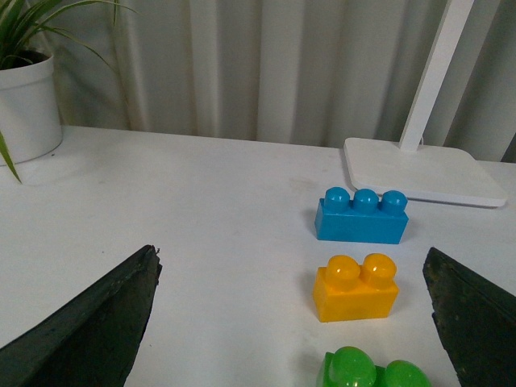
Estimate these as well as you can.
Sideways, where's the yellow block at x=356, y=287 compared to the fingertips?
7.2 cm to the right, more or less.

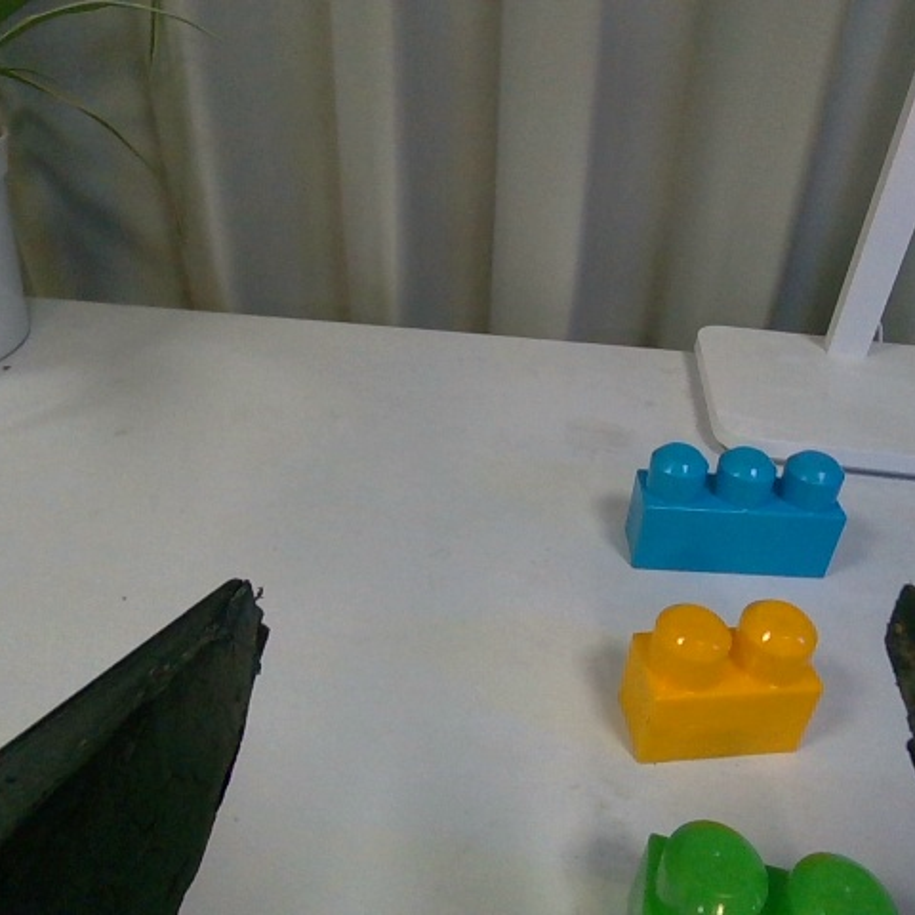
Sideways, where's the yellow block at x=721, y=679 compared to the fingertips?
7.0 cm to the right, more or less.

